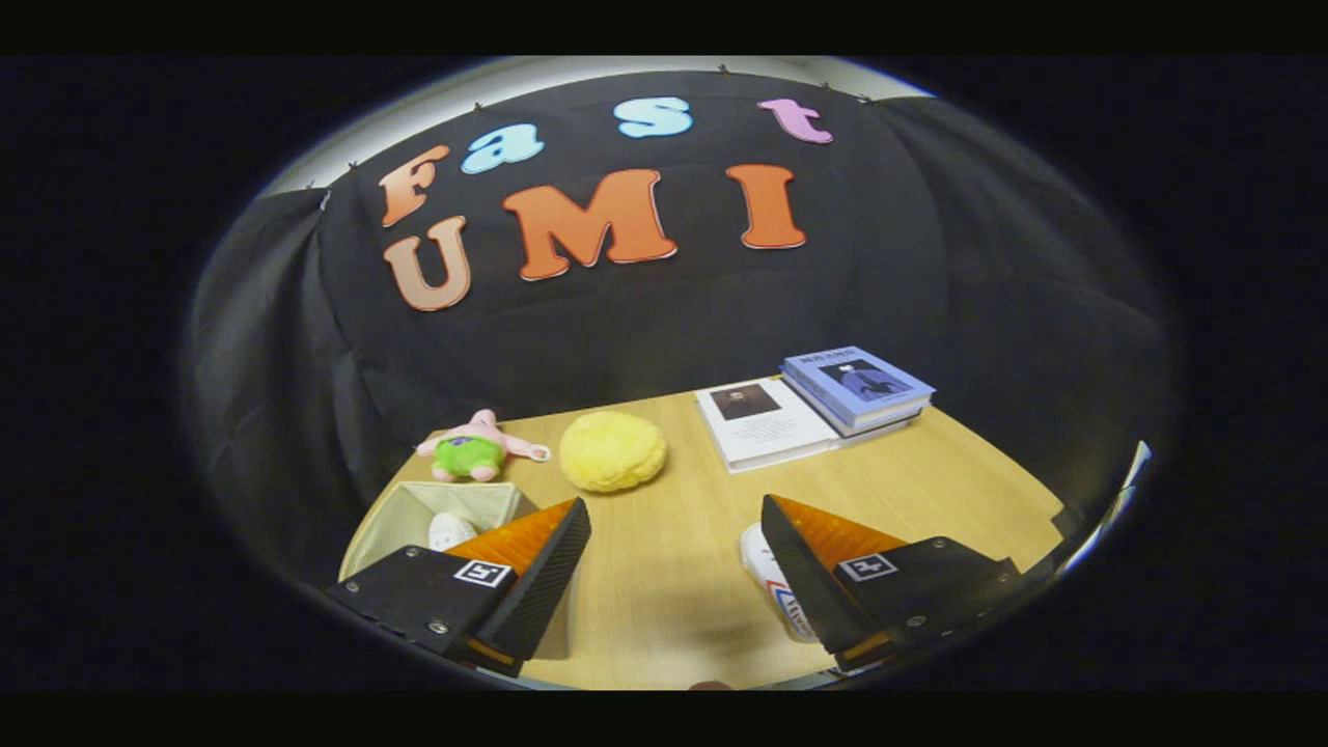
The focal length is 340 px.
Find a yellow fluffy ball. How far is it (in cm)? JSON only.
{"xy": [612, 450], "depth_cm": 45.1}
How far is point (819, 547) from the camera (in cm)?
9.2
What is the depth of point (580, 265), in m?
0.70
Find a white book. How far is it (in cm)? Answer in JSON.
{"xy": [763, 421], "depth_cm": 58.2}
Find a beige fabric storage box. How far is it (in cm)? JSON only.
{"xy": [415, 506], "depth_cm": 30.3}
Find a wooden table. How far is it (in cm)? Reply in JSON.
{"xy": [665, 581], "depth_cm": 32.3}
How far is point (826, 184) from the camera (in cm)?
64.8
